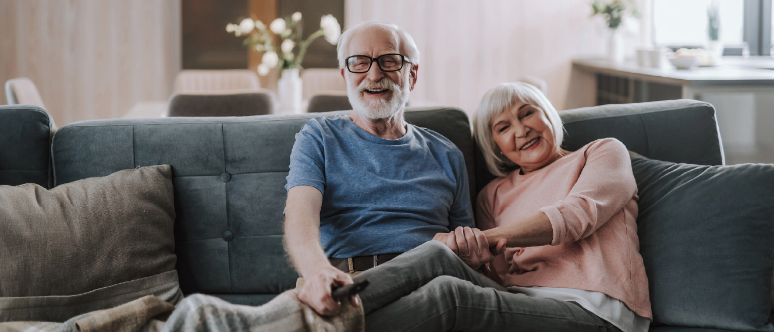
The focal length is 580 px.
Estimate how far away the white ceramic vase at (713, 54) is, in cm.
368.6
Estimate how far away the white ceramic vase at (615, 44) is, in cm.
435.9
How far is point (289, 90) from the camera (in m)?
3.102
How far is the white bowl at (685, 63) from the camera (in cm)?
340.6
